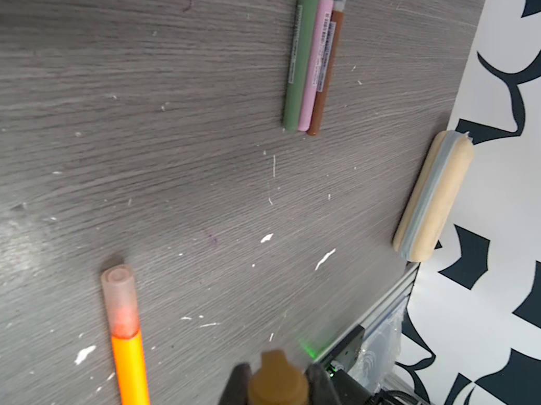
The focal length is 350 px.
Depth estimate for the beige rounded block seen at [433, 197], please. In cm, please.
Maybe 47.1 cm.
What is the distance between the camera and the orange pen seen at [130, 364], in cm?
19.5 cm from the camera.
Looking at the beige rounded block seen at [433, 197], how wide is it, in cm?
It's about 5.7 cm across.
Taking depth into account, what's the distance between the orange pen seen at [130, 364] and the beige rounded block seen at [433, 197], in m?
That's roughly 0.411 m.
